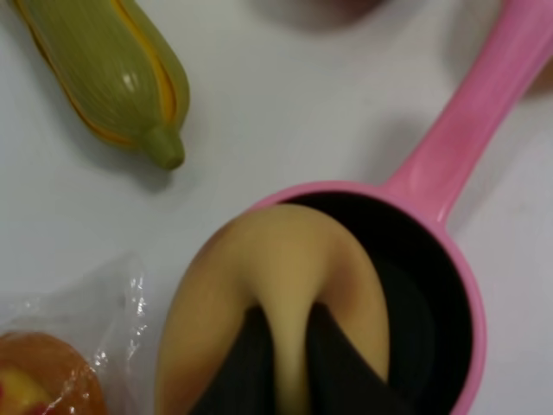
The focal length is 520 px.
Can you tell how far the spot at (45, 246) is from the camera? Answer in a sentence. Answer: That's 22.9 cm.
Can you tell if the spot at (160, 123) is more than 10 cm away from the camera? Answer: yes
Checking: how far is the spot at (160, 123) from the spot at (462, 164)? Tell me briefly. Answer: About 11.8 cm.
